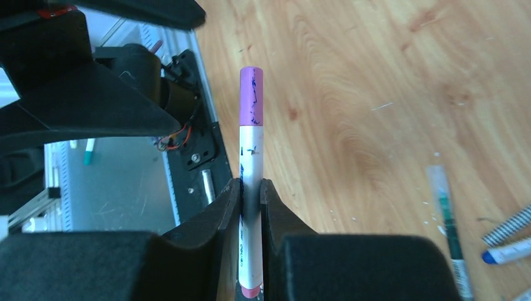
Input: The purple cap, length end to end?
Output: About 3.0 cm.
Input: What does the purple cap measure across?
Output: About 1.2 cm.
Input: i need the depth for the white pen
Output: About 13.7 cm.
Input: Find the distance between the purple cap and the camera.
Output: About 13.6 cm.
